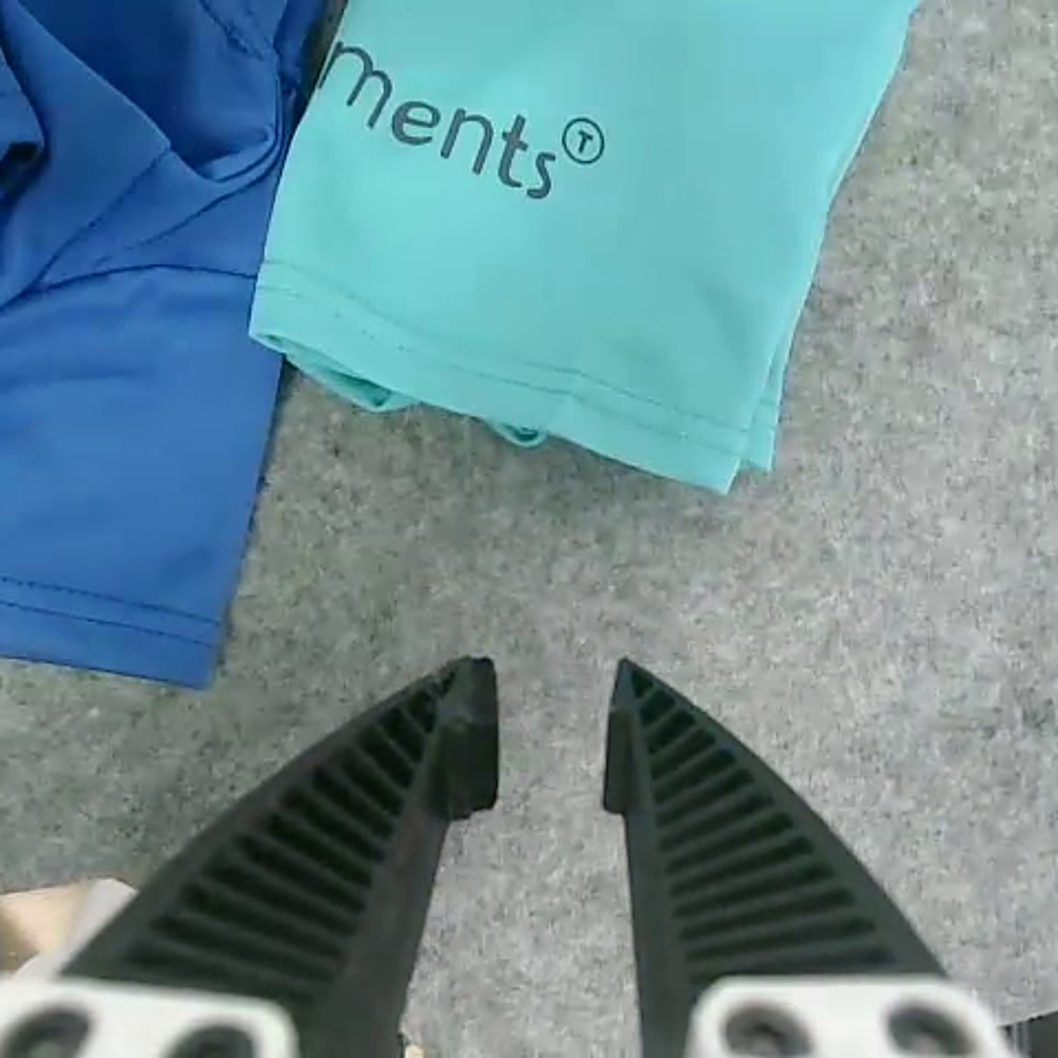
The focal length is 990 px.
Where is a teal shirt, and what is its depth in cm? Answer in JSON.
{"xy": [569, 245], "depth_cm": 25.2}
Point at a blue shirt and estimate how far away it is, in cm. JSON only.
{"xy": [38, 439], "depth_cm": 23.8}
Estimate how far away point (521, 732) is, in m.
0.275
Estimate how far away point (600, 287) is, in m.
0.252
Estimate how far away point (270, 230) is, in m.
0.225
